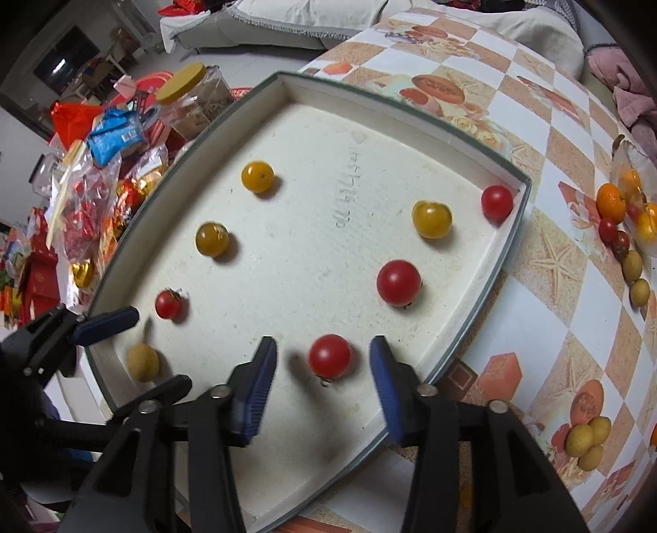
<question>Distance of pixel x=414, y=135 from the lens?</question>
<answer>~14.3 cm</answer>
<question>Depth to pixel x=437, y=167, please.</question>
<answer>~14.7 cm</answer>
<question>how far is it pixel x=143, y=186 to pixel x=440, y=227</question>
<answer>~48.9 cm</answer>
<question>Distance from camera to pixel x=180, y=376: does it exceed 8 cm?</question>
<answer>yes</answer>
